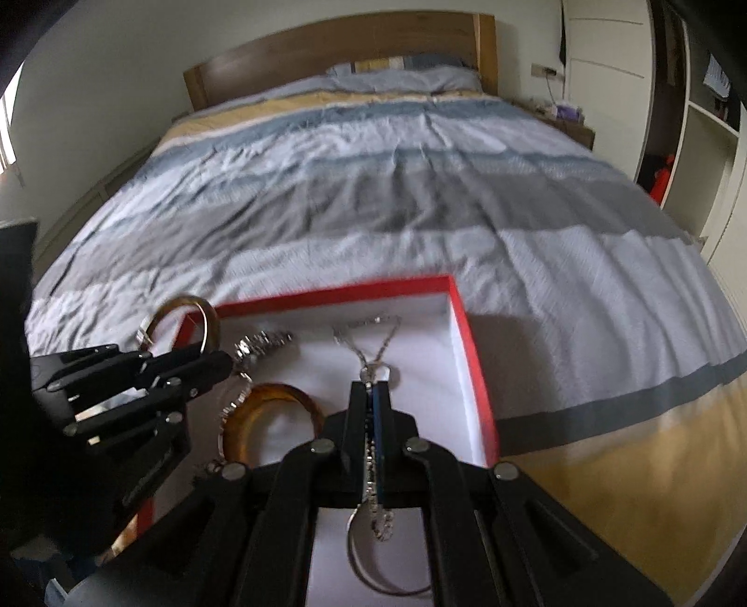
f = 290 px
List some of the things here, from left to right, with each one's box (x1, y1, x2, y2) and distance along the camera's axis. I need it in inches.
- white box with red rim: [138, 275, 498, 607], 6.9 in
- amber bangle: [219, 383, 324, 467], 6.3 in
- wooden nightstand: [510, 101, 595, 150], 38.3 in

